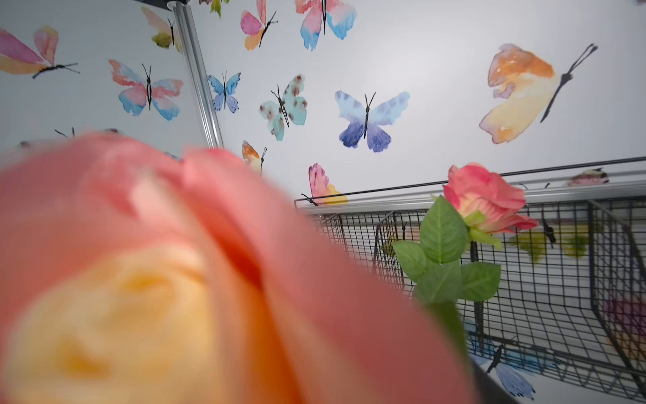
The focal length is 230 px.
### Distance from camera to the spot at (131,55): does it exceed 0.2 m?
yep

